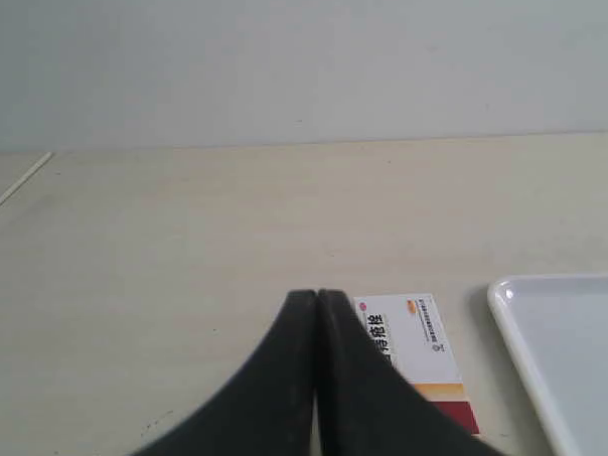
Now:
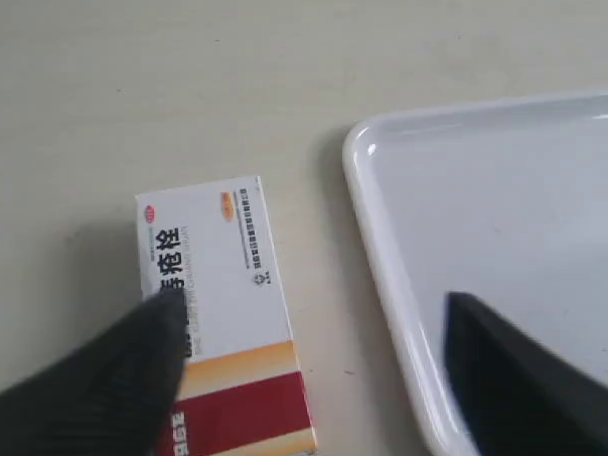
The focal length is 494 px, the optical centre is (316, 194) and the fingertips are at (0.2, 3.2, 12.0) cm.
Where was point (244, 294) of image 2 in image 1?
[427, 354]
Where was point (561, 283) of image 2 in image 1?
out of view
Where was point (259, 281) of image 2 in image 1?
[436, 349]
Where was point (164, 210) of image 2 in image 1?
[371, 305]
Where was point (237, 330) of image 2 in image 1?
[423, 372]
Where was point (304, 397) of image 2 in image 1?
[473, 415]
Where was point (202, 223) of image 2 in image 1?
[396, 314]
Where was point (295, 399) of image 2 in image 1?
[466, 415]
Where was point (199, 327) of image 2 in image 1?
[399, 366]
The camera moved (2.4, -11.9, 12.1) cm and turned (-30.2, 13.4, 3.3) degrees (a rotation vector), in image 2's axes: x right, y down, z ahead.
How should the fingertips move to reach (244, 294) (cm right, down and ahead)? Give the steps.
In image 1: (427, 354)
Lens distortion: small
Corrected for the turn = (427, 354) rotated by (30.2, -13.4, -3.3) degrees = (307, 82)
Shift in y = 82 - 294 = -212 px
Pixels from centre = 82 - 194 = -112 px
Depth = (focal length · move down - pixels from centre · move ahead) / shift = (494 · (-11.9) - (-112) · 12.1) / (-212) = (-5878.6 - (-1355.2)) / (-212) = -4523.4 / (-212) = 21.3 cm
Right of the camera = (x - centre x) · depth / focal length = (244 - 316) · 21.3 / 494 = -3.1 cm
Down from the camera = (y - centre y) · depth / focal length = (294 - 194) · 21.3 / 494 = 4.3 cm
Offset = (right, down, depth) - fingertips = (-3.1, 4.3, 21.3) - (0.2, 3.2, 12.0) = (-3.3, 1.1, 9.3) cm
If I closed now, would that point be between the fingertips? no
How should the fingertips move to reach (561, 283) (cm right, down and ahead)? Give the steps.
In image 1: out of view, so can't triangulate
Estimated depth ≈ 26.3 cm
Right of the camera = (x - centre x) · depth / focal length = (561 - 316) · 26.3 / 494 = 13.0 cm
Down from the camera = (y - centre y) · depth / focal length = (283 - 194) · 26.3 / 494 = 4.7 cm
Offset = (right, down, depth) - fingertips = (13.0, 4.7, 26.3) - (0.2, 3.2, 12.0) = (12.8, 1.5, 14.3) cm
If I closed now, would that point be between the fingertips? no
